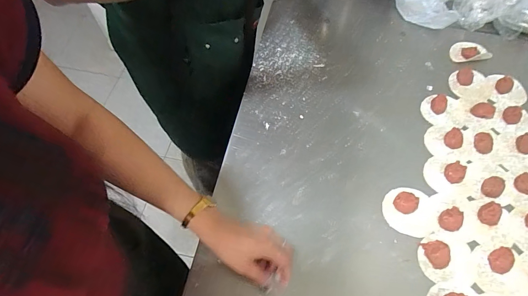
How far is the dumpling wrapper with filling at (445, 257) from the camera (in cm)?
48.6
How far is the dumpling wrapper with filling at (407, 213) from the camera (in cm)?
52.2
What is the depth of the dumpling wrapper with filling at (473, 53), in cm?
70.7
